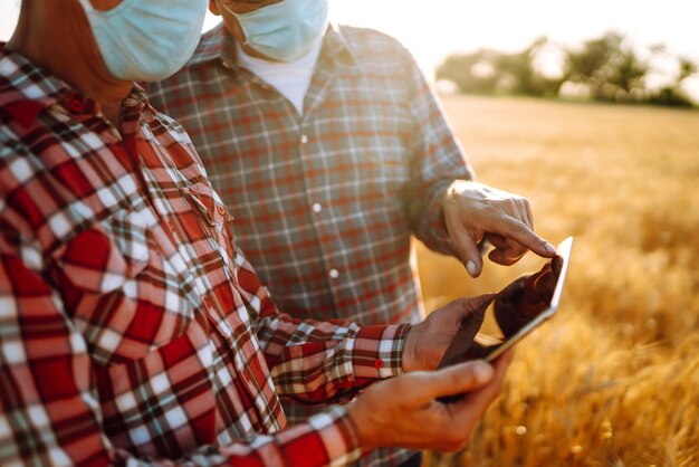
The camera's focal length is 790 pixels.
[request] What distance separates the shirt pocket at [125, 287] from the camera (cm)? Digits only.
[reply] 86.5
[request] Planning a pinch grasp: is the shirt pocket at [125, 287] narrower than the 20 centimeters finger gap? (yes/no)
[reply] Yes.
